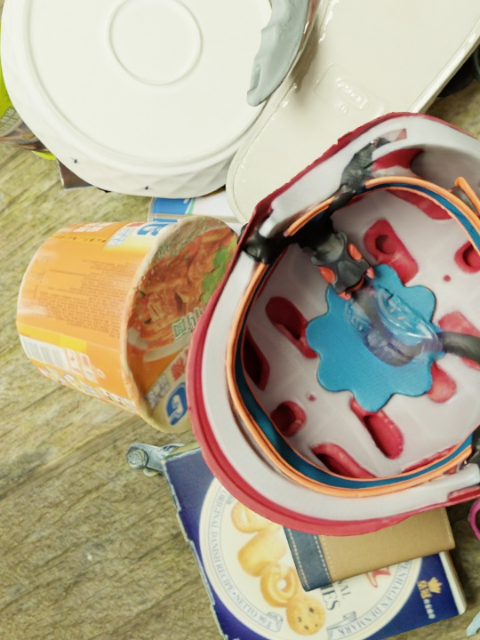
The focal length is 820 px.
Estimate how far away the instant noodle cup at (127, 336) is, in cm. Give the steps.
Edges: (21, 281), (221, 281)
Real size ~ 14.2 cm
Size in pixels = 221 - 21 = 200 px
Depth = focal length * real size / size in pixels = 820 * 14.2 / 200 = 58.2 cm
